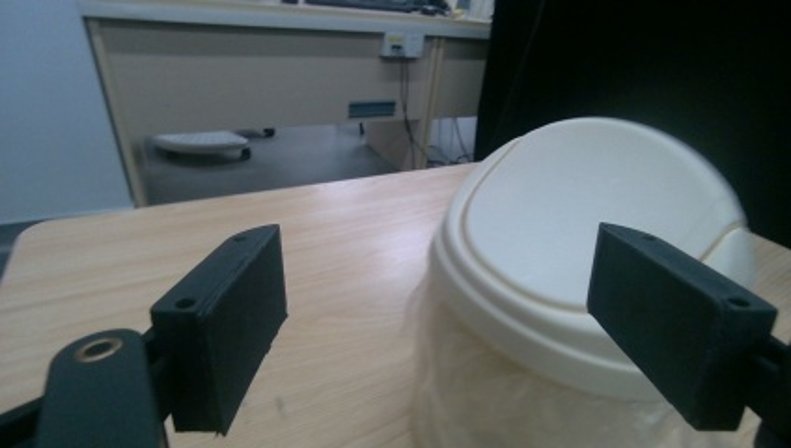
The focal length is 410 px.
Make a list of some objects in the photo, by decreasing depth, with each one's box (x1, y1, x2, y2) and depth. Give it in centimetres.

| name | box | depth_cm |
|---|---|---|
| white chair base | [151, 131, 250, 161] | 185.1 |
| white power socket box | [381, 32, 425, 58] | 152.4 |
| beige office desk | [80, 0, 489, 205] | 123.4 |
| black curtain | [476, 0, 791, 246] | 111.6 |
| beige office desk | [0, 166, 791, 448] | 29.5 |
| white plastic trash can | [412, 118, 754, 448] | 15.2 |

